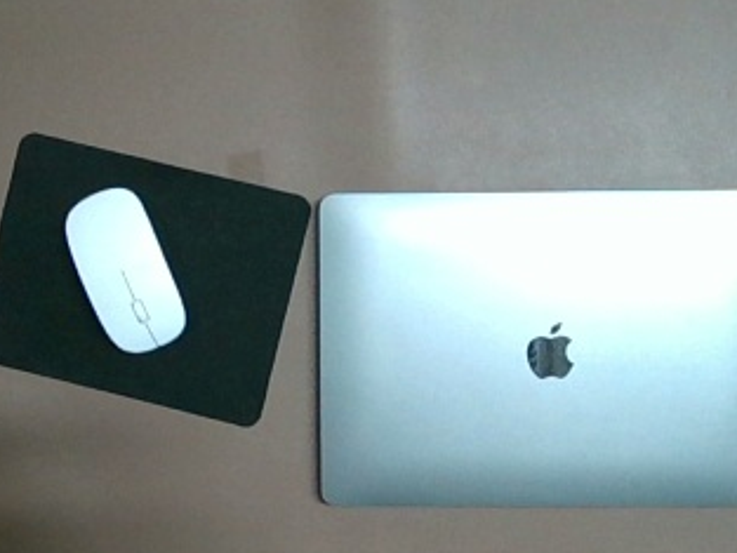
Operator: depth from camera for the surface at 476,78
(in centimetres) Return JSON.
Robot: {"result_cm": 62.9}
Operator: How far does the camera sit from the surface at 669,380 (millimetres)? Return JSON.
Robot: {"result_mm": 631}
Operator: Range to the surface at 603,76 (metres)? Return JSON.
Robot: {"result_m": 0.634}
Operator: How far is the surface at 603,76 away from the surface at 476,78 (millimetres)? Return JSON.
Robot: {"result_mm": 84}
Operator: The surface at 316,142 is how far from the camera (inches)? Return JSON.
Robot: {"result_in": 24.5}
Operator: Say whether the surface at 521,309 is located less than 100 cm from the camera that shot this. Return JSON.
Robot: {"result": true}
